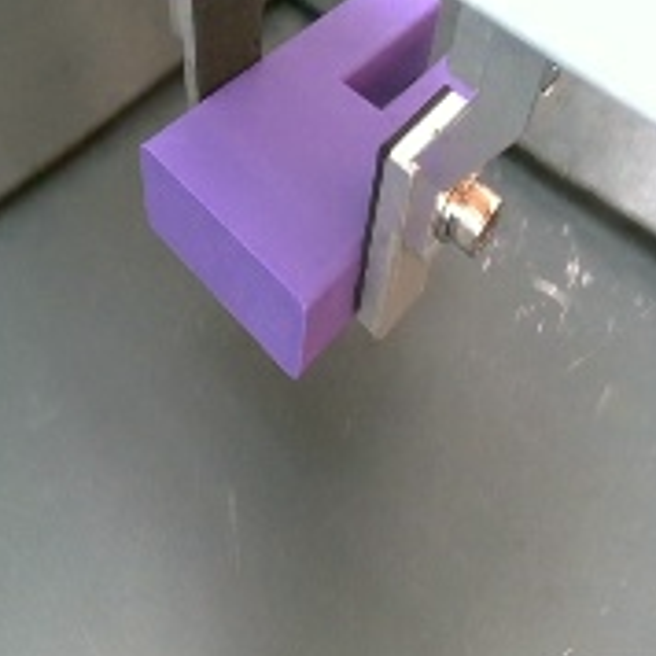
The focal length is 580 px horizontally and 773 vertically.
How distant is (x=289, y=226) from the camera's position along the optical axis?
0.130m

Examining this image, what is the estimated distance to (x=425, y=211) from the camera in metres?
0.117

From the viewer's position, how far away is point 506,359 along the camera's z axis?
21.6cm

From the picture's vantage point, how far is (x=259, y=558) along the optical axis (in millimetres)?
169

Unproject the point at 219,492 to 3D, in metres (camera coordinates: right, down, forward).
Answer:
(-0.034, 0.038, 0.177)

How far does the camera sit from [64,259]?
0.211m

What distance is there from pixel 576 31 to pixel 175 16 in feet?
0.357

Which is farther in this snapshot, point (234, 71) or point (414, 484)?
point (414, 484)

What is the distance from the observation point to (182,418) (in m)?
0.187

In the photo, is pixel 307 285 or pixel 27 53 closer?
pixel 307 285

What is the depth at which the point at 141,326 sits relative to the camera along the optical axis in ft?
0.662

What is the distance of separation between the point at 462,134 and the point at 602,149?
167 mm

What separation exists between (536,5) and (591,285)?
7.40 inches

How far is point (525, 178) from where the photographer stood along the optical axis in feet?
0.868

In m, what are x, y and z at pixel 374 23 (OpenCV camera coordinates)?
(0.014, -0.071, 0.180)

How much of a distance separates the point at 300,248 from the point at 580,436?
126mm

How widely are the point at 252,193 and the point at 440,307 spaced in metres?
0.109

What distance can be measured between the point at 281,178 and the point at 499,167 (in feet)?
0.516

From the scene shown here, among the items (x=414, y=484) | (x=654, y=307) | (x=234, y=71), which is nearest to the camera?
(x=234, y=71)

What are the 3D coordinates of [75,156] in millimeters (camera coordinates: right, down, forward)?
(-108, -55, 237)

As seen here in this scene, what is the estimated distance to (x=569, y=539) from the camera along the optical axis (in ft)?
0.611

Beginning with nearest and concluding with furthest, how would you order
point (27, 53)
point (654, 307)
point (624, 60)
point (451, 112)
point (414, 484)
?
point (624, 60) → point (451, 112) → point (414, 484) → point (27, 53) → point (654, 307)

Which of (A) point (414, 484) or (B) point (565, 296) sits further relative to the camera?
(B) point (565, 296)
